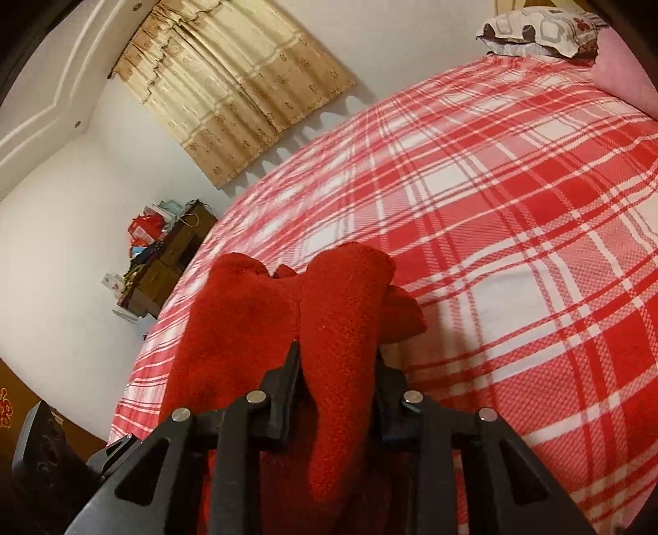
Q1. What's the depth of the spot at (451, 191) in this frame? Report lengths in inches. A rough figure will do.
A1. Maybe 8 inches.

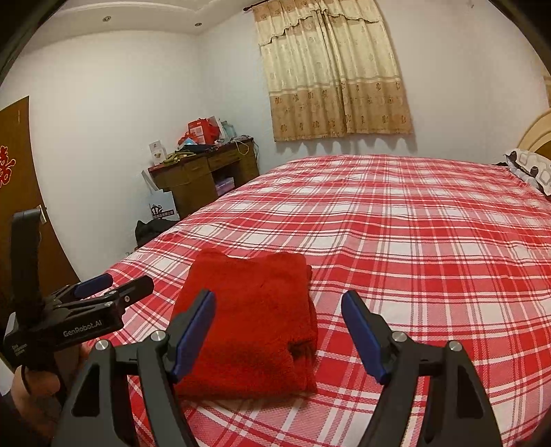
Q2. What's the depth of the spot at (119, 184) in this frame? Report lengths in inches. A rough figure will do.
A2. Maybe 61 inches.

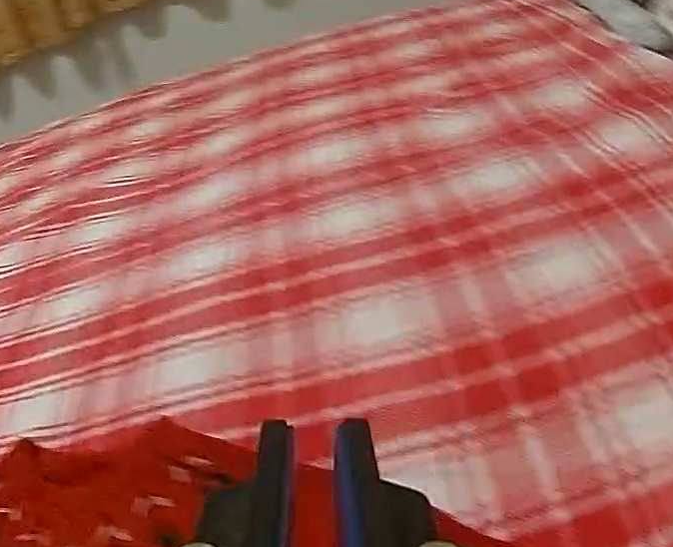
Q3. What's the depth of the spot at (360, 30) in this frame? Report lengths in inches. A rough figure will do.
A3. Maybe 47 inches.

